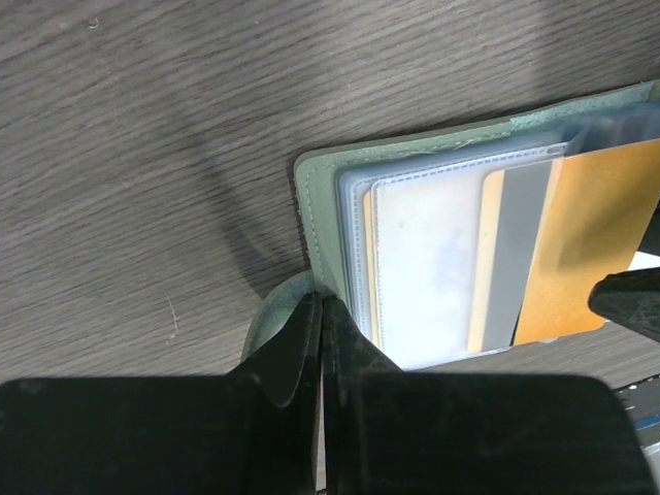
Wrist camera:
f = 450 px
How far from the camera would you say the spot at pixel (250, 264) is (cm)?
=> I'd estimate 13.7 centimeters.
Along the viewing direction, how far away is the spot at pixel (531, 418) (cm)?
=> Close to 3.2 centimeters.
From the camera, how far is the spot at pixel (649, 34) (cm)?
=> It's about 11.3 centimeters away.
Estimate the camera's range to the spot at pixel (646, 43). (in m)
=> Depth: 0.115 meters.
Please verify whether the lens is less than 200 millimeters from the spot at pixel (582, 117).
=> yes
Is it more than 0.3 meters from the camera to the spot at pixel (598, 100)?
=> no
